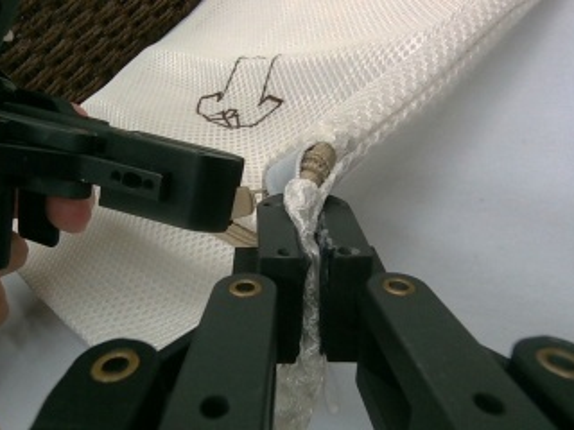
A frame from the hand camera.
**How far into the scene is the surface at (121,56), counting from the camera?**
Maybe 33.2 centimeters.

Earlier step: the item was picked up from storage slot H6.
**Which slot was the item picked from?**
The item was picked from slot H6.

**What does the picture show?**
Black gripper jaws hold a strip of white material by a white mesh item with a brown outline on it, while a hand is partly visible by another black device at the left.

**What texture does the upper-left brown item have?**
Woven, like wicker

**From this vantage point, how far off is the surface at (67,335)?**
18.0 centimeters.

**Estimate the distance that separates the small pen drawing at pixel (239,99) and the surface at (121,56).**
It comes to 15.9 centimeters.

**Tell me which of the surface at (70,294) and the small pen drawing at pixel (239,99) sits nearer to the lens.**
It's the surface at (70,294).

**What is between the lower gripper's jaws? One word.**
Fabric

